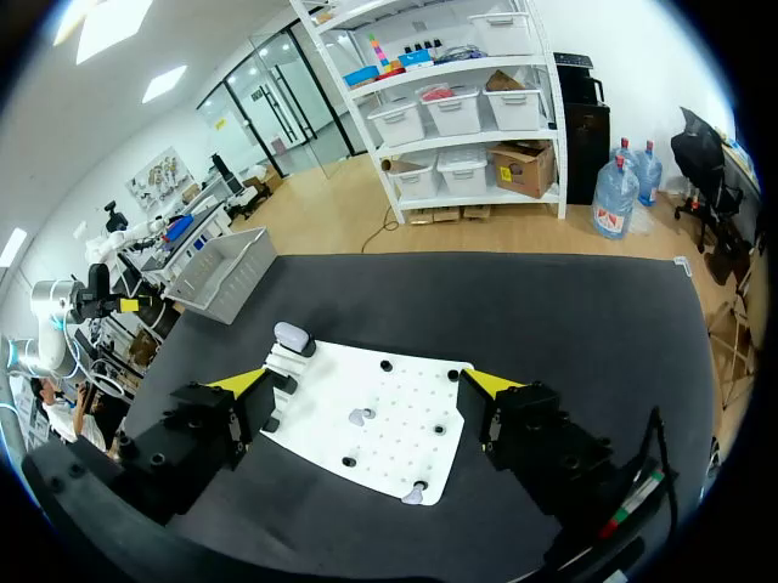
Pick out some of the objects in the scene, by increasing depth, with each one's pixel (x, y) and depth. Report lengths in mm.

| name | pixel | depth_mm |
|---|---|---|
| white perforated board | [387, 423] | 245 |
| gray plastic basket | [219, 279] | 675 |
| white plastic storage bin | [513, 109] | 918 |
| white plastic storage bin | [457, 114] | 1071 |
| white metal shelf | [489, 132] | 1092 |
| blue box | [366, 73] | 1098 |
| cardboard box | [528, 168] | 1144 |
| white plastic storage bin | [398, 122] | 1218 |
| white plastic storage bin | [462, 169] | 1348 |
| white metal shelf | [494, 194] | 1397 |
| white plastic storage bin | [423, 182] | 1532 |
| cardboard box | [471, 211] | 1576 |
| cardboard box | [443, 214] | 1674 |

